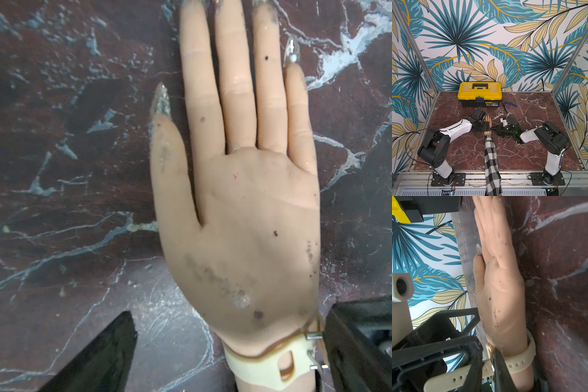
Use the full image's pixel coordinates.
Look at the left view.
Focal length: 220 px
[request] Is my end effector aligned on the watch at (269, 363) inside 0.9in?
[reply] No.
